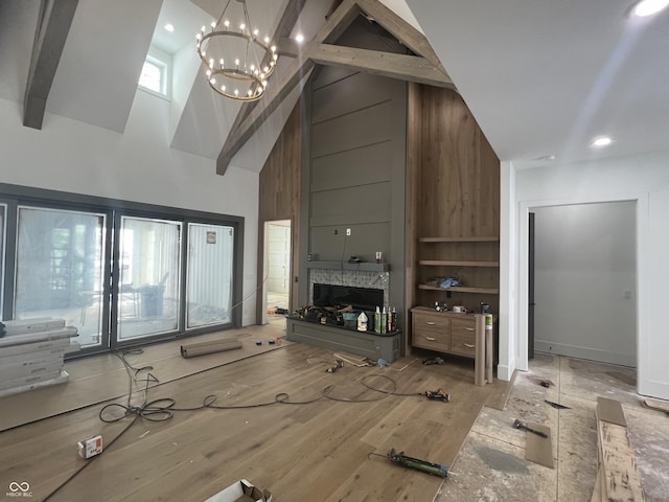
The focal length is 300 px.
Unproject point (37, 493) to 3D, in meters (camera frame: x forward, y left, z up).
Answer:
(1.88, 1.84, -1.49)

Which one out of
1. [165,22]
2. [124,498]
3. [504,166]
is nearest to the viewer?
[124,498]

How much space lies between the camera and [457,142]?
464 cm

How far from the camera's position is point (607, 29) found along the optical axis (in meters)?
1.59

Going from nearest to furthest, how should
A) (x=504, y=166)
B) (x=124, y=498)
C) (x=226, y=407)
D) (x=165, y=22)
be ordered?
(x=124, y=498) → (x=226, y=407) → (x=504, y=166) → (x=165, y=22)

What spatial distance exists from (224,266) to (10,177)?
3.34 meters

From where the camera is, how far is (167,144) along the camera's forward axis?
17.3ft

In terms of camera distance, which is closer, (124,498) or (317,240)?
(124,498)

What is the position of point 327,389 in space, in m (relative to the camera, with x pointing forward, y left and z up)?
(3.40, 0.08, -1.55)

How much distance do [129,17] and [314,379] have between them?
5017 millimetres

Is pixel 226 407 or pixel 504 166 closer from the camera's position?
pixel 226 407

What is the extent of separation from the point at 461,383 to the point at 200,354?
3.63 m

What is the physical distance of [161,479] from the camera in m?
2.03

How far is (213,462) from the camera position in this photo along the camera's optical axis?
7.20 ft

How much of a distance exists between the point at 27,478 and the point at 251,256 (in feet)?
16.0

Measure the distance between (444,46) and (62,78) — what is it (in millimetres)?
4708

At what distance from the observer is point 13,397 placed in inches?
123

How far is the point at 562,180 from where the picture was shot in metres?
3.82

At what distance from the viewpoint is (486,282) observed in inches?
172

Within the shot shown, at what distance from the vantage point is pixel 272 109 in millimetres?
5551

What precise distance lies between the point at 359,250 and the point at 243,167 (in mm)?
3255

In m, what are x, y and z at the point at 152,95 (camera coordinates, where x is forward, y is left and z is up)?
(5.01, 3.00, 2.55)

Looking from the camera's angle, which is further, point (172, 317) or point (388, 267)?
point (172, 317)
